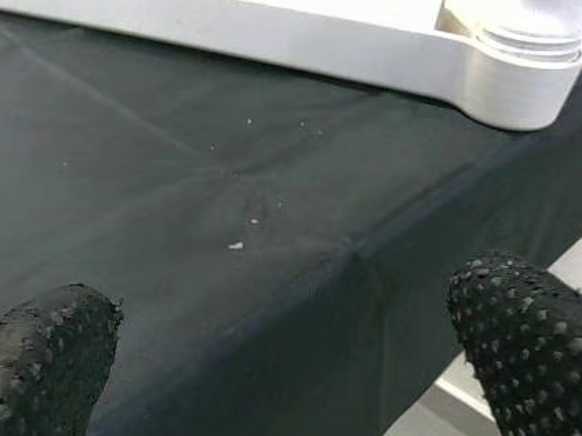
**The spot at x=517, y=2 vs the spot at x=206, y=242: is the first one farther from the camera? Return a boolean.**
true

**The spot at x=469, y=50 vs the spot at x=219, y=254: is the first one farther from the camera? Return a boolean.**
true

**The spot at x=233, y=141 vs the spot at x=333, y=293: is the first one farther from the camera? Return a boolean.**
true

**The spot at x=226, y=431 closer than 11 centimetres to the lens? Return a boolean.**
false

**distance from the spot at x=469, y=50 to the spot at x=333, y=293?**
The distance is about 15.2 centimetres.

